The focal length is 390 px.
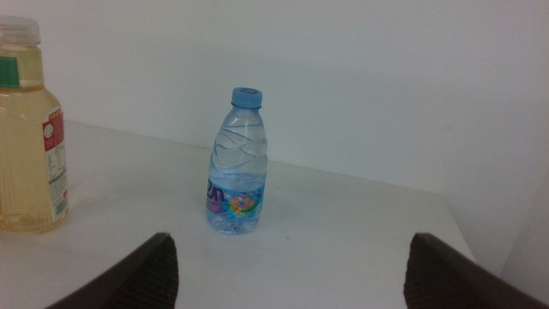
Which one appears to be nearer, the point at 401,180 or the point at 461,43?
the point at 461,43

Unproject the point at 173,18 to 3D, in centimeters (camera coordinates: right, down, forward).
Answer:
(-15.8, -21.4, 61.3)

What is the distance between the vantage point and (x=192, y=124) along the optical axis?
680 mm

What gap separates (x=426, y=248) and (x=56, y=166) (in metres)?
0.388

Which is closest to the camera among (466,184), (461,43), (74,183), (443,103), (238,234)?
(238,234)

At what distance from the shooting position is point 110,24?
63.0cm

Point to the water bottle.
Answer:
(236, 163)

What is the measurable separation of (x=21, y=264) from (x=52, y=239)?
0.043m

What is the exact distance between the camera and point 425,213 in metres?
0.600

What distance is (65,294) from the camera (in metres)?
0.337

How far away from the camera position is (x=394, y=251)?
1.597 ft

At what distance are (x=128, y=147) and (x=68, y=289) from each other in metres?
0.327

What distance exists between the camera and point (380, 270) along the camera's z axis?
1.458 ft

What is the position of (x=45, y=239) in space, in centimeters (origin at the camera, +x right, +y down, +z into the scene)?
(-23.5, 8.7, 39.9)

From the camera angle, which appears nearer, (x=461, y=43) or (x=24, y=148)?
(x=24, y=148)

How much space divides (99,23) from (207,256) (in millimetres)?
439

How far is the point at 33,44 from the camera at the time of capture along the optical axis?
34.7 centimetres

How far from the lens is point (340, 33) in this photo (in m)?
0.590
